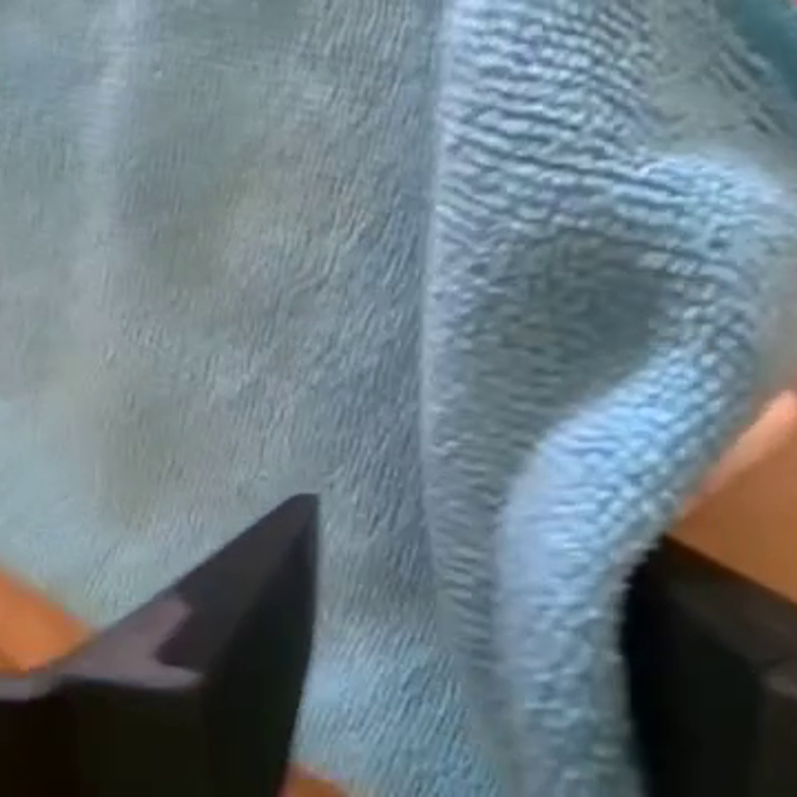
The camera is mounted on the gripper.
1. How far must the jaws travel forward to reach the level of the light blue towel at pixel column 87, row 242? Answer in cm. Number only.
6.8
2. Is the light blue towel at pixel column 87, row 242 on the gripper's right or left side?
left
